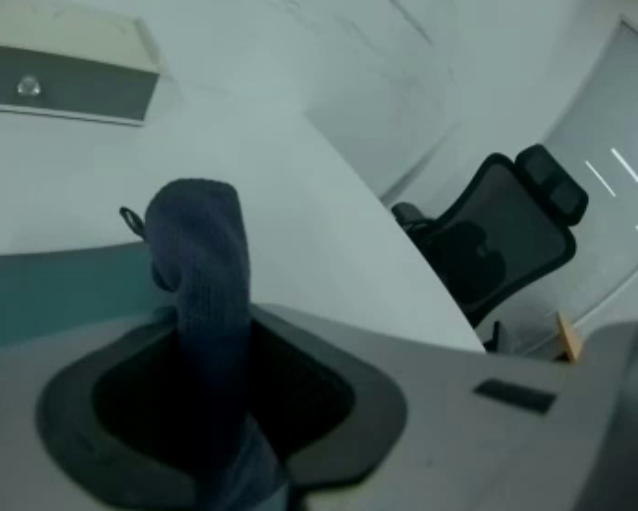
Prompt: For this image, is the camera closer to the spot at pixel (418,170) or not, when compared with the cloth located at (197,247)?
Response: No

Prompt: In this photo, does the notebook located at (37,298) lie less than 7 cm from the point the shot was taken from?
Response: No

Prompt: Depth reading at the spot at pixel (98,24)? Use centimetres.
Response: 15.2 cm

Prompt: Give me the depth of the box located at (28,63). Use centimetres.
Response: 9.4 cm

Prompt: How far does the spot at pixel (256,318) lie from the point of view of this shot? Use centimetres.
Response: 9.5 cm

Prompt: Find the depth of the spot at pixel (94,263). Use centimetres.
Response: 12.6 cm

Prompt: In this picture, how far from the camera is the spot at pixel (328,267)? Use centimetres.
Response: 29.9 cm

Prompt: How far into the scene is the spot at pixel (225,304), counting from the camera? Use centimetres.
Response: 8.7 cm

